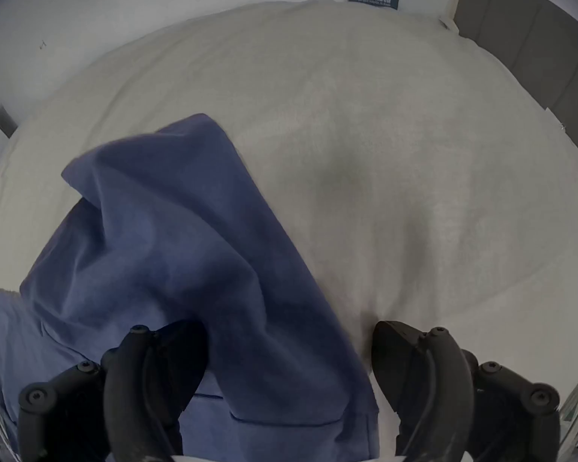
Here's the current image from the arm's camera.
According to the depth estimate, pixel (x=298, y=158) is 6.7 inches from the camera.
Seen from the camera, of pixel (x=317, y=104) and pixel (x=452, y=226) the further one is pixel (x=317, y=104).
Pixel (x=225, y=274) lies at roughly 3.3 inches from the camera.
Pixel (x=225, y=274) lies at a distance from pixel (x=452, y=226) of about 6.9 inches.
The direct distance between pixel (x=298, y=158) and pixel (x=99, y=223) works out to 5.9 inches.
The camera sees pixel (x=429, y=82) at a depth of 7.8 inches.
